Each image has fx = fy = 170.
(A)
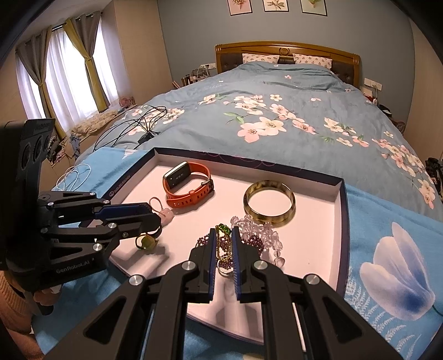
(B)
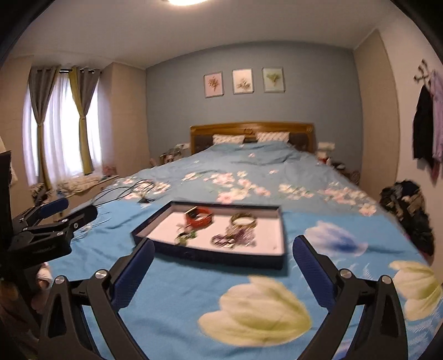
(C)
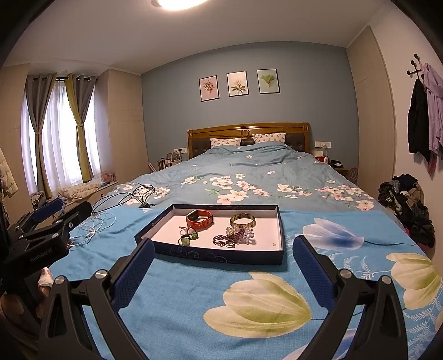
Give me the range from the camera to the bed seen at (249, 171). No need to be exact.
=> 1199 millimeters
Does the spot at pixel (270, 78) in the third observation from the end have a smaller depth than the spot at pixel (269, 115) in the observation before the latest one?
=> yep
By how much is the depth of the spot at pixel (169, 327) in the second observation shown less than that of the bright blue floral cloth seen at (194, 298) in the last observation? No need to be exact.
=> 56 millimeters
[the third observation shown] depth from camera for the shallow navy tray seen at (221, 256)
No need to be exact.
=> 276 millimeters
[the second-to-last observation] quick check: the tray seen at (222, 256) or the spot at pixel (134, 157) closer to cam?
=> the tray seen at (222, 256)
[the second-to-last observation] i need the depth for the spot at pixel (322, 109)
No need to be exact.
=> 1892 millimeters
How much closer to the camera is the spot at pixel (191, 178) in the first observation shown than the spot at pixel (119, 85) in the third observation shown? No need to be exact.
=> 1781 millimeters
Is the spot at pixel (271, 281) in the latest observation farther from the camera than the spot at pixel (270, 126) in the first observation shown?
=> nope
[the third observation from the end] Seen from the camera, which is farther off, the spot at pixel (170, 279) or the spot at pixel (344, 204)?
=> the spot at pixel (344, 204)
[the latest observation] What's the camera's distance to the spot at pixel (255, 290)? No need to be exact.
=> 213 millimeters
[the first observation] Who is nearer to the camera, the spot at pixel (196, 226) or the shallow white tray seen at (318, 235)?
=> the shallow white tray seen at (318, 235)
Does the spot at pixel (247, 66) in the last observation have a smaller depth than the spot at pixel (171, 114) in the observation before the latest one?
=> yep
